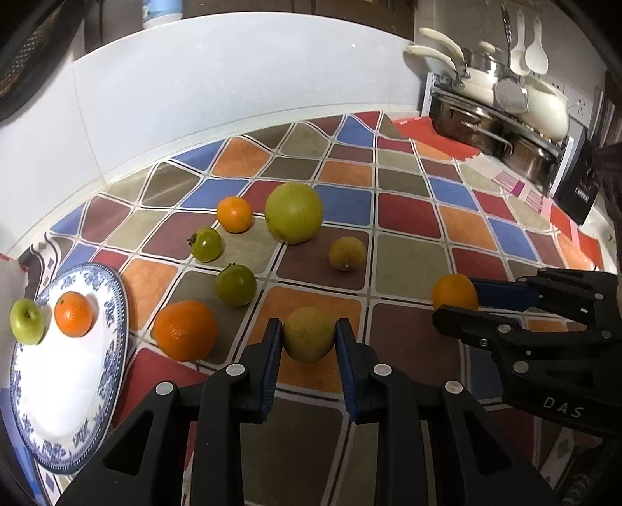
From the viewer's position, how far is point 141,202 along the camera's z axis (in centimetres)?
26.0

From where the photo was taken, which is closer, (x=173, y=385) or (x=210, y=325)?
(x=173, y=385)

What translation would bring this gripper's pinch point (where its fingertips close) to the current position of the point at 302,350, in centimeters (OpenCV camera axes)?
(-0.2, 0.5, -2.6)

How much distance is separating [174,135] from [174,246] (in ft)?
0.608

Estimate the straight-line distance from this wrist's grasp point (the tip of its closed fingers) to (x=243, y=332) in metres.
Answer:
0.047

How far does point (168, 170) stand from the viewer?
0.262m

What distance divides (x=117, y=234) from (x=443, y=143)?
62.6cm

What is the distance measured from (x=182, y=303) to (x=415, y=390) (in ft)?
0.416

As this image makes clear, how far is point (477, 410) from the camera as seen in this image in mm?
48

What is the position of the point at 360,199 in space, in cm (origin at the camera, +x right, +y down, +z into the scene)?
(5.8, -7.2, 25.4)

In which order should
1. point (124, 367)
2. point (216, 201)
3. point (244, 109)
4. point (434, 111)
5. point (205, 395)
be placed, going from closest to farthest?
point (205, 395)
point (124, 367)
point (216, 201)
point (244, 109)
point (434, 111)

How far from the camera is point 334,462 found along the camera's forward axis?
0.094 metres

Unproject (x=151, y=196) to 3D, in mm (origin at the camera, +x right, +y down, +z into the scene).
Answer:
(-212, -92, 263)

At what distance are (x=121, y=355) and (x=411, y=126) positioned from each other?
0.645 m

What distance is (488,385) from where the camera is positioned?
4.48 inches

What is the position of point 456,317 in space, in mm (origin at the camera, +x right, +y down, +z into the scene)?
(83, 29, 113)

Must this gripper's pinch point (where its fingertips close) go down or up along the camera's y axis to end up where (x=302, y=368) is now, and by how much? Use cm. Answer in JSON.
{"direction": "down", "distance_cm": 2.7}

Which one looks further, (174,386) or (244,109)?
(244,109)

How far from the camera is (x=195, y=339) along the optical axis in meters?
0.119

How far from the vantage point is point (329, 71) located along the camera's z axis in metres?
0.325

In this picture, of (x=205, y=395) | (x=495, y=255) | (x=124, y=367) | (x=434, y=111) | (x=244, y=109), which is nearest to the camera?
(x=205, y=395)

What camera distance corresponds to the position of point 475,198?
0.272m

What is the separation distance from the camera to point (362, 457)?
96mm

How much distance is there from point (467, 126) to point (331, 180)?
1.414 ft

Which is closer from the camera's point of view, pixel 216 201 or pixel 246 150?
pixel 216 201

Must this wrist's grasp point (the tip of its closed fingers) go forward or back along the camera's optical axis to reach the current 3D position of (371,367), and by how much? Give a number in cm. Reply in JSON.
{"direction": "back", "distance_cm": 5.2}

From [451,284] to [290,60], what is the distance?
387 mm
